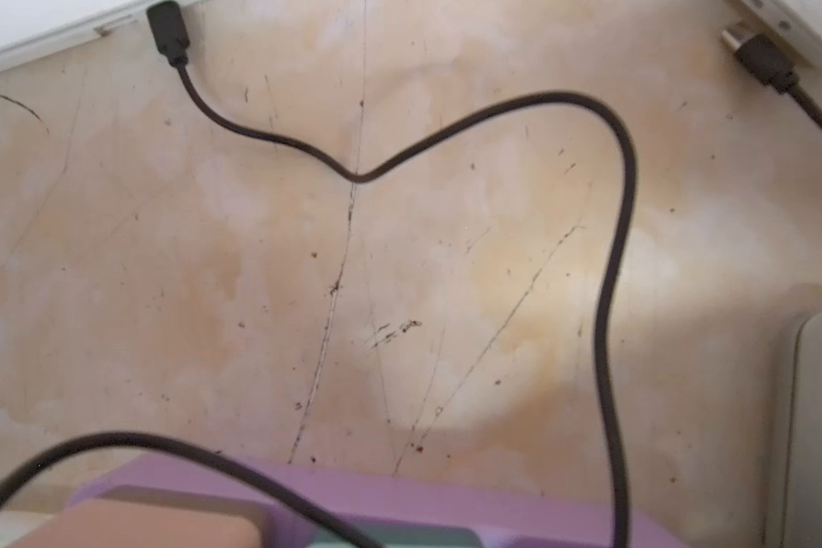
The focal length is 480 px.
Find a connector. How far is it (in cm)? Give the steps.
Pixel: (752, 46)
Opposite edges: (730, 26), (792, 86)
Apparent size = √((792 - 730)² + (86 - 26)²) = 86 px
Actual size ≈ 2.5 cm
Depth = focal length × actual size / apparent size = 480 × 2.5 / 86 = 14.0 cm
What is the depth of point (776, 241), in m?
0.145
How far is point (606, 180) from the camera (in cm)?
14.7
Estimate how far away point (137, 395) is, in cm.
14.7
